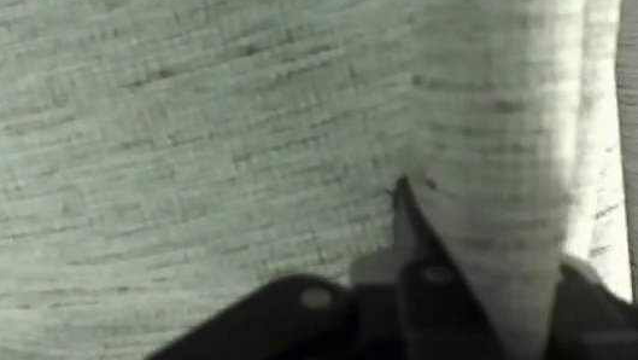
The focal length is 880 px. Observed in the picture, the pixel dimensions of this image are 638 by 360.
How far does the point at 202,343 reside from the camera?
0.11 metres

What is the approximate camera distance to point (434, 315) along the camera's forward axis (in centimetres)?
11.8

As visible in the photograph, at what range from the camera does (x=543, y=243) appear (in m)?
0.13

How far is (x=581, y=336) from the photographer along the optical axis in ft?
0.35

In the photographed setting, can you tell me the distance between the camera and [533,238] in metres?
0.13

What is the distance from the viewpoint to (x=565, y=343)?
4.33 inches

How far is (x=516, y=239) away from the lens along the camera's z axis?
0.13 meters

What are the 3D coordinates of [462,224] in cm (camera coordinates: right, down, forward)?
(2.1, 0.6, 13.4)

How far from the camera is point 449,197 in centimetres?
13.7

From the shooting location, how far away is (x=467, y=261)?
0.13 meters
